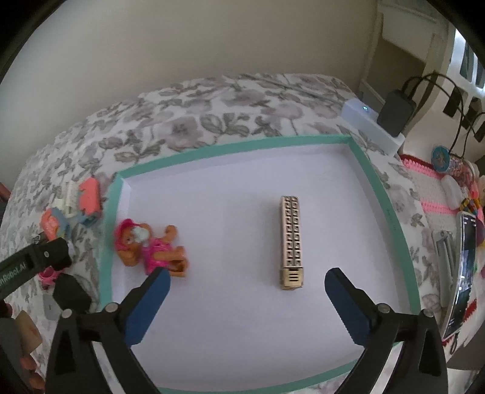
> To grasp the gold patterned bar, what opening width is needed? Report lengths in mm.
16
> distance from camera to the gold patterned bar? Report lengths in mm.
148
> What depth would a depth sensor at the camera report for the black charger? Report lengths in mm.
176
